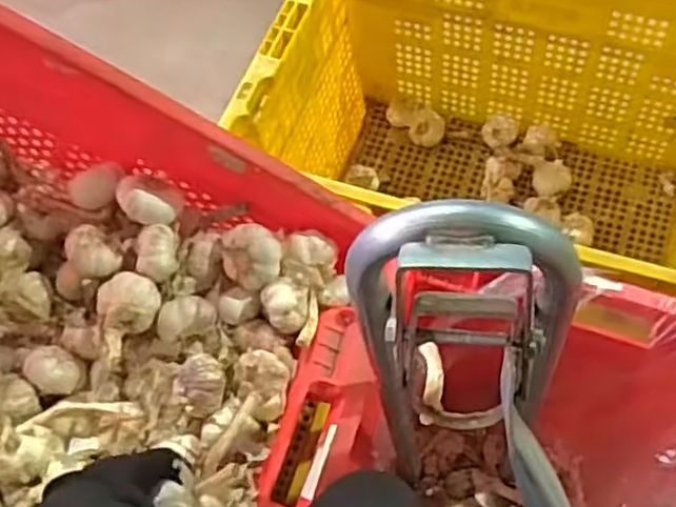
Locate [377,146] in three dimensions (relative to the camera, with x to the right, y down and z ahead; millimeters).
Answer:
(62, -152, 1068)

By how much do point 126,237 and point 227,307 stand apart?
0.103 m

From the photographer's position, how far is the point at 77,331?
0.611m

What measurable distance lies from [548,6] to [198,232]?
0.503 meters

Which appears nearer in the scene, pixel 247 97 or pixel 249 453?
pixel 249 453

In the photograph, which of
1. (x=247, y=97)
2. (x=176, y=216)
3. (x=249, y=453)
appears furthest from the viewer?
(x=247, y=97)

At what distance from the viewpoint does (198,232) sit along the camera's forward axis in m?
0.640

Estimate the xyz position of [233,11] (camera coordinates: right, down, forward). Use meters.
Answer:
(-0.163, -0.387, 1.231)

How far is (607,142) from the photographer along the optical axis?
38.73 inches

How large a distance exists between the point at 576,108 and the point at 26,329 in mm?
713

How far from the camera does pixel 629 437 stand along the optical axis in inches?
28.66

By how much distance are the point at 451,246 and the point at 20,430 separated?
0.389 meters

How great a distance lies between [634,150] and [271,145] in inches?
19.74

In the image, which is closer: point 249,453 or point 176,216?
point 249,453

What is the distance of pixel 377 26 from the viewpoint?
38.83 inches

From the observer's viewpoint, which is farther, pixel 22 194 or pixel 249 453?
pixel 22 194

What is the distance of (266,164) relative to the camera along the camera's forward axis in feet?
1.937

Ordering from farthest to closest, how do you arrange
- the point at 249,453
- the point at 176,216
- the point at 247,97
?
1. the point at 247,97
2. the point at 176,216
3. the point at 249,453

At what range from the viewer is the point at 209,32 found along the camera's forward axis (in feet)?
3.950

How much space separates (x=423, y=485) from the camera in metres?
0.795

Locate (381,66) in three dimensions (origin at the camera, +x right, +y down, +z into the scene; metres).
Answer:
(0.066, -0.258, 1.037)

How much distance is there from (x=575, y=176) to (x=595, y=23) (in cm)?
21.8

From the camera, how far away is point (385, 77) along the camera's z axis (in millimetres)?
1047
